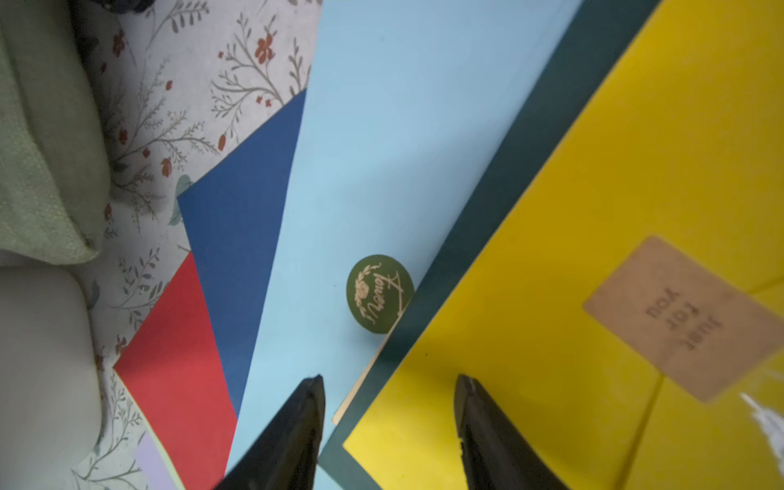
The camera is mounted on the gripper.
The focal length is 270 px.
Q1. An arrow in the image starts at the light blue envelope at x=382, y=148 and ends at the dark teal envelope at x=500, y=190. Ignoring vertical movement, which way does it point, right or left?
A1. right

Q2. Quick one: tapping the light blue envelope at x=382, y=148 to move it nearer the dark teal envelope at x=500, y=190. right or left side, as seen in the image?
A2. left

Q3. Sweeping right in the camera image, does the gripper travel toward or away from the yellow envelope at x=594, y=211?
A3. toward

Q4. Viewed in portrait after a clockwise quarter-turn, does the yellow envelope at x=594, y=211 lie toward the top or bottom?
A4. bottom

